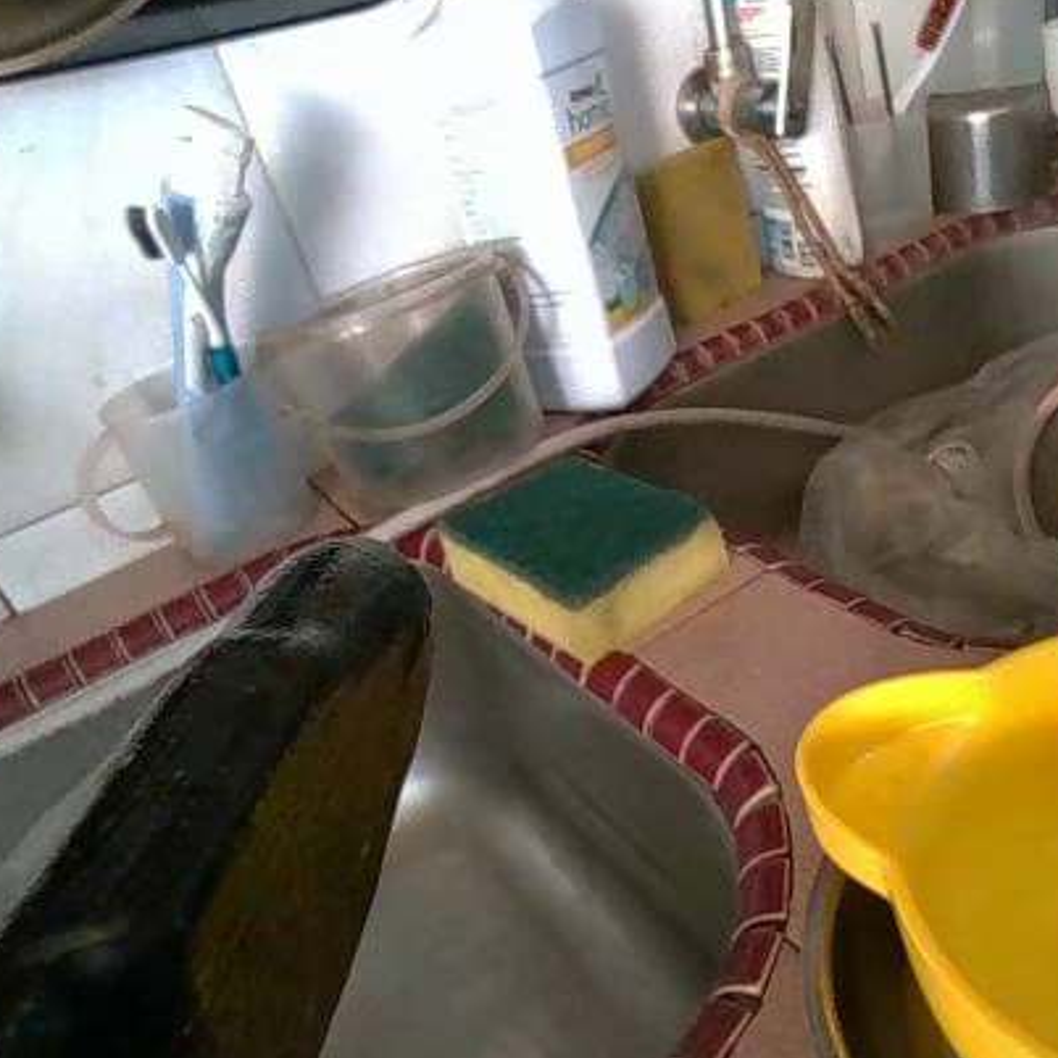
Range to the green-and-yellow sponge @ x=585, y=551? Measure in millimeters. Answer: It's about 376 mm away.
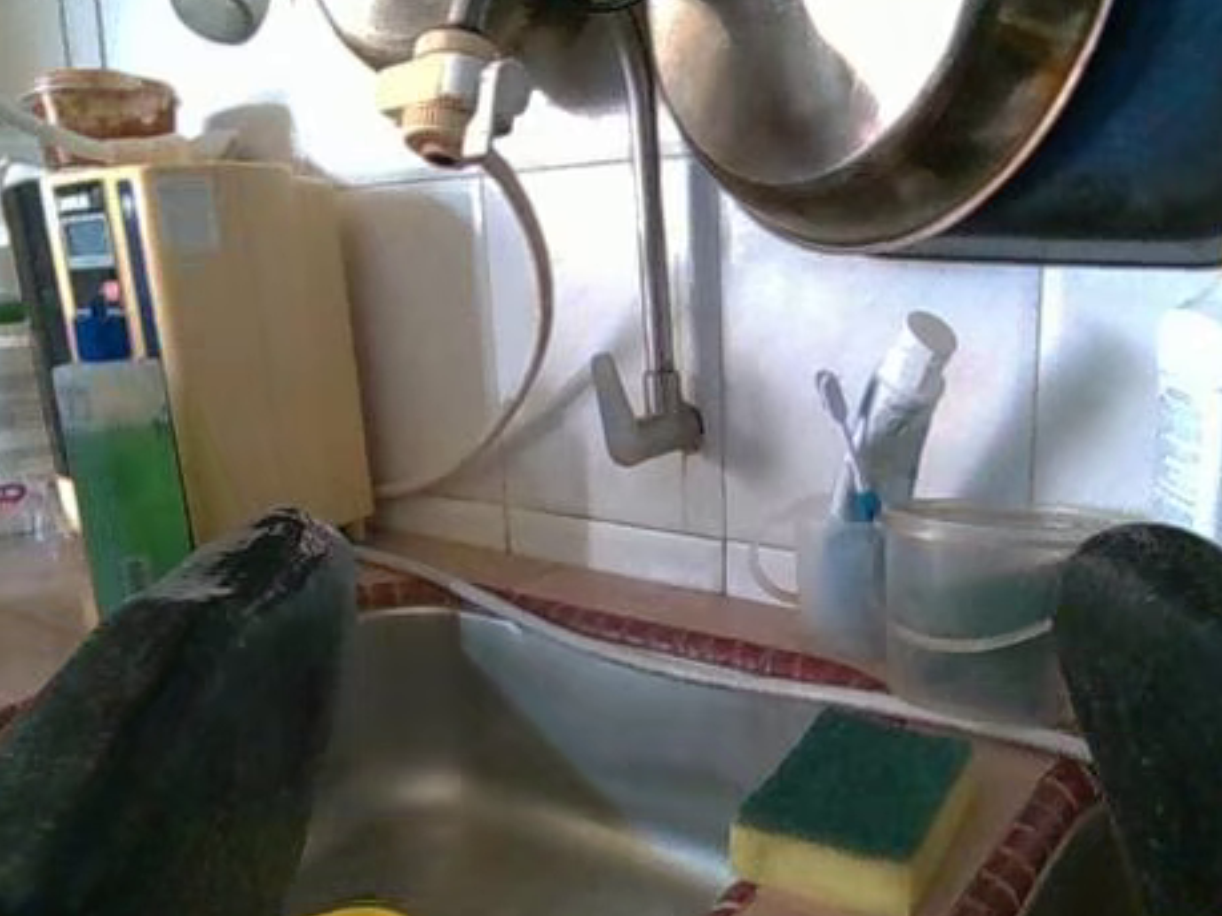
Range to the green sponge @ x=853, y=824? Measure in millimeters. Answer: It's about 376 mm away.
